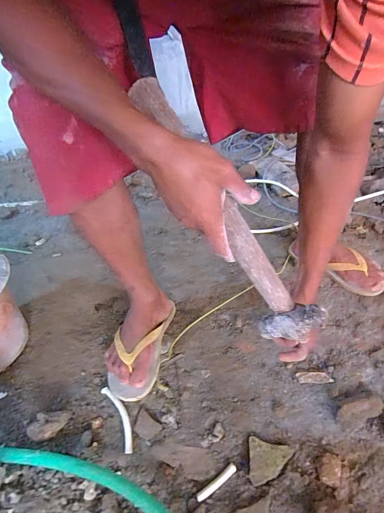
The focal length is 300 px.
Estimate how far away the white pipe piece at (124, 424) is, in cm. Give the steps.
Opposite edges: (106, 387), (131, 454)
Physical span across the line of sight ≈ 12.4 cm
Span in pixels = √((131 − 106)² + (454 − 387)²) = 72 px
Depth = focal length × physical span / span in pixels = 300 × 12.4 / 72 = 51.7 cm
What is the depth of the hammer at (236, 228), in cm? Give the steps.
Opposite edges: (128, 94), (307, 339)
Physical span across the line of sight ≈ 33.2 cm
Span in pixels = √((307 − 128)² + (339 − 94)²) = 303 px
Depth = focal length × physical span / span in pixels = 300 × 33.2 / 303 = 32.9 cm
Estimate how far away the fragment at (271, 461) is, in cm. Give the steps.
Opposite edges: (254, 436), (255, 486)
Physical span across the line of sight ≈ 7.8 cm
Span in pixels = √((255 − 254)² + (486 − 436)²) = 50 px
Depth = focal length × physical span / span in pixels = 300 × 7.8 / 50 = 46.8 cm
